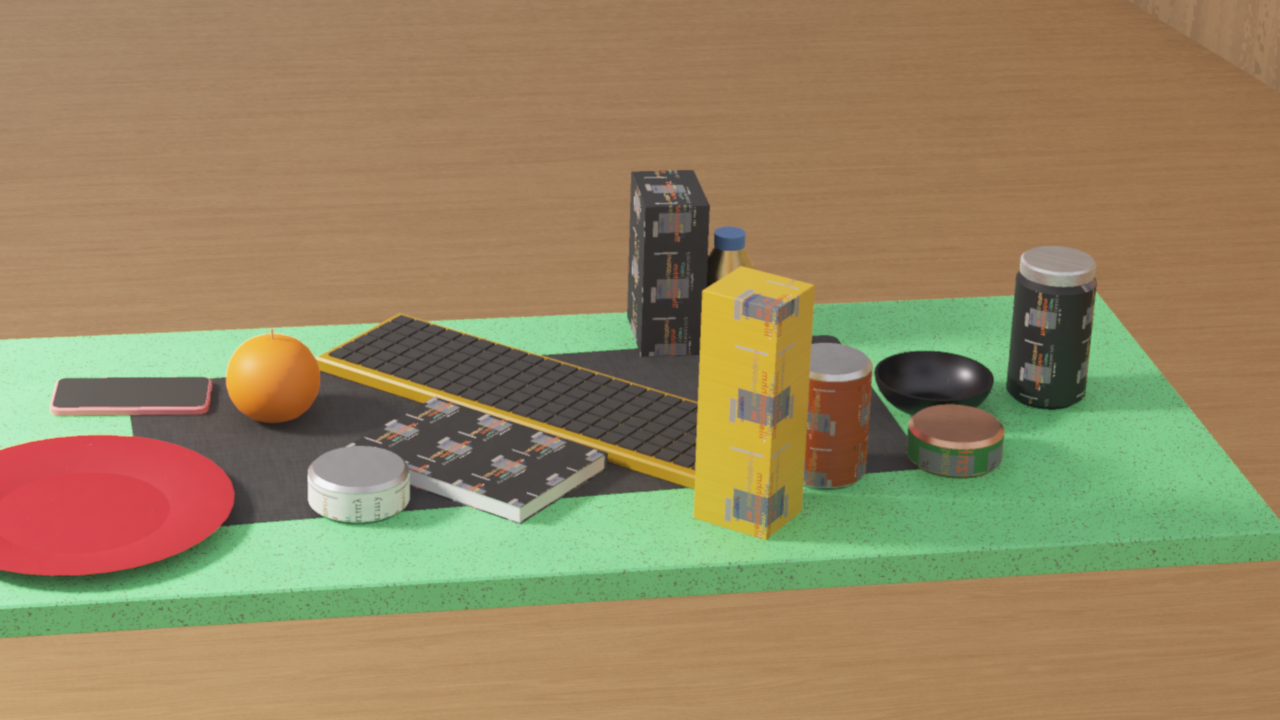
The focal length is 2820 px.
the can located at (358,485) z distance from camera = 2.34 meters.
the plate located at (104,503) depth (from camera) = 2.37 meters.
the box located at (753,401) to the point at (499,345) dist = 0.42 meters.
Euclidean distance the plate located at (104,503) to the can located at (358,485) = 0.22 meters.
